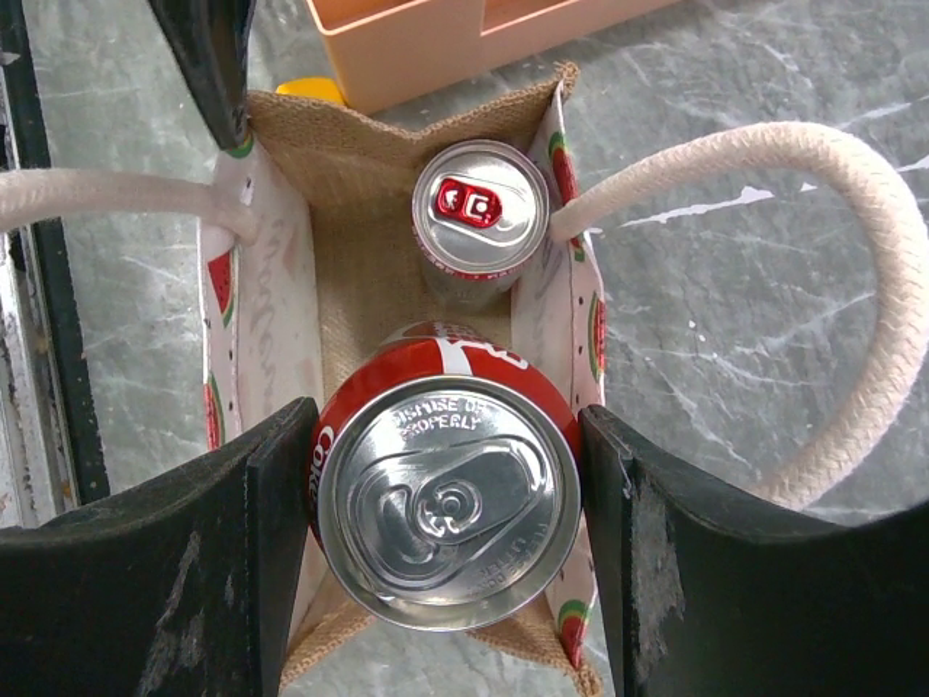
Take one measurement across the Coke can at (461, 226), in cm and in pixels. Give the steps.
Actual size ≈ 4.9 cm
Endpoints: (414, 226), (546, 226)
Size in the image = 546 − 414 = 132 px
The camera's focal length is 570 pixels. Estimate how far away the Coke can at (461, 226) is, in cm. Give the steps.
Distance from the camera = focal length × actual size ÷ size in the image = 570 × 4.9 ÷ 132 = 21.2 cm
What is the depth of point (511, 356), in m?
0.131
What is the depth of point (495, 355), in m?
0.126
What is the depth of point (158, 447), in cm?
33.1
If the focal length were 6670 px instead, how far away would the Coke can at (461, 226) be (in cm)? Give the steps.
Distance from the camera = focal length × actual size ÷ size in the image = 6670 × 4.9 ÷ 132 = 247.6 cm
